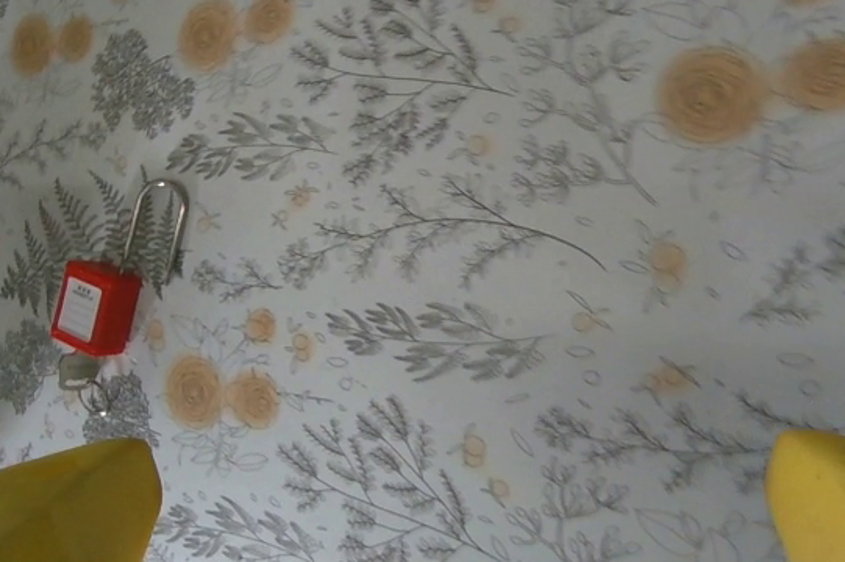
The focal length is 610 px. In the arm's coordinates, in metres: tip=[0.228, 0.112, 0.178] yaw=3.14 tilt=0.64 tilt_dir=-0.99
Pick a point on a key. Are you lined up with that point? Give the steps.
Key: pixel (80, 373)
Where the gripper would land, going straight down: (616, 350)
Gap right in the picture: about -0.293 m
Gap up in the picture: about -0.018 m
Picture right, in the arm's axes = (cos(yaw), sin(yaw)) = (cos(3.14), sin(3.14)) = (-1.000, 0.002)
Picture up, in the arm's axes = (-sin(yaw), cos(yaw)) = (-0.002, -1.000)
Move = gap right * picture right + gap up * picture up = -0.293 * (-1.000, 0.002) + (-0.018) * (-0.002, -1.000) = (0.293, 0.017) m
Goal = tip + move = (0.228, 0.112) + (0.293, 0.017) = (0.521, 0.129) m
Length of the move = sqrt(0.293^2 + 0.017^2) = 0.293 m
Lined up (within 0.02 m)? 0.293 >= 0.02, so no
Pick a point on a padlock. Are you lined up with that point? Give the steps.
Padlock: pixel (96, 305)
Where the gripper would land, going straight down: (616, 350)
Gap right in the picture: about -0.271 m
Gap up in the picture: about 0.021 m
Picture right, in the arm's axes = (cos(yaw), sin(yaw)) = (cos(3.14), sin(3.14)) = (-1.000, 0.002)
Picture up, in the arm's axes = (-sin(yaw), cos(yaw)) = (-0.002, -1.000)
Move = gap right * picture right + gap up * picture up = -0.271 * (-1.000, 0.002) + 0.021 * (-0.002, -1.000) = (0.271, -0.022) m
Goal = tip + move = (0.228, 0.112) + (0.271, -0.022) = (0.499, 0.090) m
Length of the move = sqrt(0.271^2 + (-0.022)^2) = 0.272 m
Lined up (within 0.02 m)? 0.272 >= 0.02, so no
